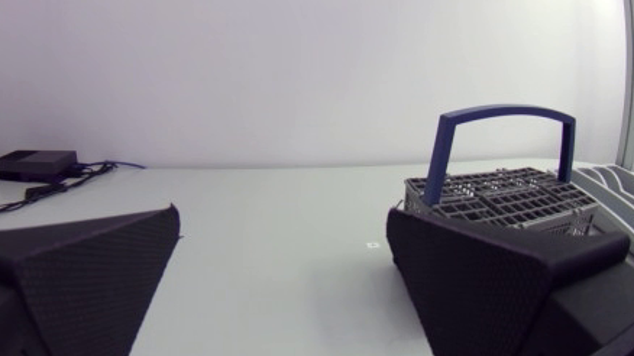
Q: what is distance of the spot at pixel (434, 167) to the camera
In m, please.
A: 0.302 m
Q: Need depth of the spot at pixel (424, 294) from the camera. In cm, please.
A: 8.7 cm
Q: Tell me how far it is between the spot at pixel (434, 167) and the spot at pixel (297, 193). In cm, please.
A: 38.6 cm
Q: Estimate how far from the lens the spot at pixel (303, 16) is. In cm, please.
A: 69.9 cm
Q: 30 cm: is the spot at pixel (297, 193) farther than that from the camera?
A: Yep
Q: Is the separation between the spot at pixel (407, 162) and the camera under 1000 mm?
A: Yep
